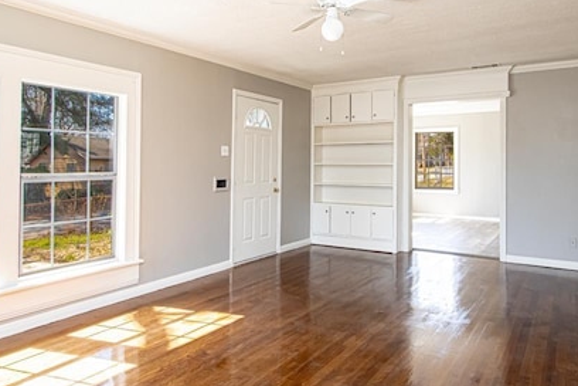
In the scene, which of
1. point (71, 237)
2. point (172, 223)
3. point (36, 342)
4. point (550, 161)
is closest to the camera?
point (36, 342)

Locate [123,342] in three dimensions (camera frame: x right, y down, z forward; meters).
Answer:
(-1.16, 1.04, 3.27)

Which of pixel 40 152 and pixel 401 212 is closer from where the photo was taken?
pixel 40 152

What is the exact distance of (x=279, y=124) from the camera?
20.6 feet

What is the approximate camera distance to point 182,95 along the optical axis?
4.71 m

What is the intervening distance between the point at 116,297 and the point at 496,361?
3098 millimetres

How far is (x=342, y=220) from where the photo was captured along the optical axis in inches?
270

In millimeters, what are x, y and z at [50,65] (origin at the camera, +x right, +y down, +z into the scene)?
(-1885, -1003, 3496)

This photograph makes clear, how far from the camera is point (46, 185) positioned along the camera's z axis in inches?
143

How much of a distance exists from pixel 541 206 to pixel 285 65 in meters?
3.55

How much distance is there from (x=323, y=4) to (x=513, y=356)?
2.67 meters

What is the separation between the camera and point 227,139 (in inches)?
212

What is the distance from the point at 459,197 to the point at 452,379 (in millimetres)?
8458

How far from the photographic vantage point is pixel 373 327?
3638mm

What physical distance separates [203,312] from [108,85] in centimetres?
213

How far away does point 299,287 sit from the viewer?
4717 millimetres

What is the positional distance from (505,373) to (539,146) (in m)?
3.66

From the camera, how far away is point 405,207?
21.6ft

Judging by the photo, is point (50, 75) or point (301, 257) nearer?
point (50, 75)

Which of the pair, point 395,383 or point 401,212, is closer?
point 395,383

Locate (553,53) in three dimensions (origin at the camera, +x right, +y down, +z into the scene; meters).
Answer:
(2.87, -1.53, 4.97)

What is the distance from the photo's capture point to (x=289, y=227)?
6632 millimetres

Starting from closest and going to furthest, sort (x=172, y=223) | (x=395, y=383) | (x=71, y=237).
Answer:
(x=395, y=383)
(x=71, y=237)
(x=172, y=223)
